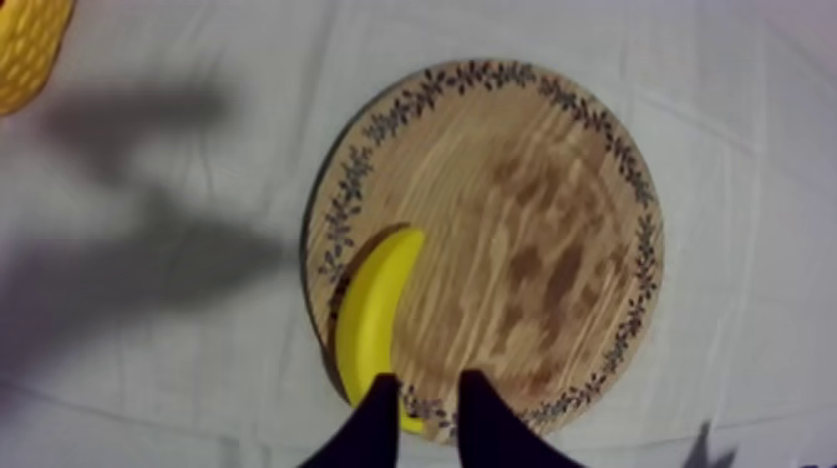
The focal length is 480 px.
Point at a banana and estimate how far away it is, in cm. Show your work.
Position in the image: (373, 293)
Endpoints: (342, 307), (392, 319)
Size in pixels = √((392 − 342)² + (319 − 307)²) = 51 px
True size ≈ 3.8 cm
Depth = focal length × true size ÷ size in pixels = 480 × 3.8 ÷ 51 = 35.8 cm
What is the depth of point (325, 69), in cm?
35.4
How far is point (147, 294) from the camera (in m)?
0.320
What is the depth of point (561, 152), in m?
0.406
